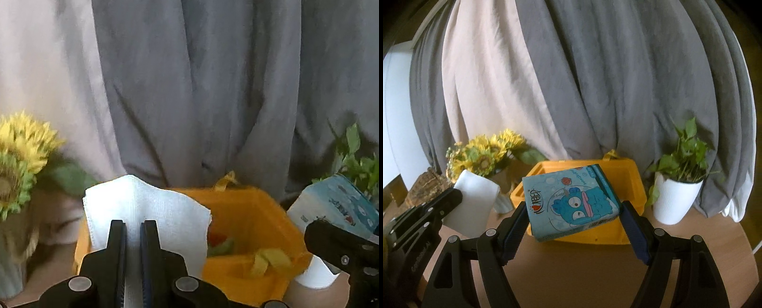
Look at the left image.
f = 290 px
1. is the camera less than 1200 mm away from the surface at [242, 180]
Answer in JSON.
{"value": true}
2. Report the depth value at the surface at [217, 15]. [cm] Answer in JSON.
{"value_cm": 41.1}
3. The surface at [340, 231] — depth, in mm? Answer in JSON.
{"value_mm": 132}
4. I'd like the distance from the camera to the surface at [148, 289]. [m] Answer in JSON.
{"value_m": 0.075}
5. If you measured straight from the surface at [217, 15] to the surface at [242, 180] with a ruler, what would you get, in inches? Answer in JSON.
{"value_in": 11.0}
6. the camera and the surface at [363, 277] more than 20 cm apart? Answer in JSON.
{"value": false}
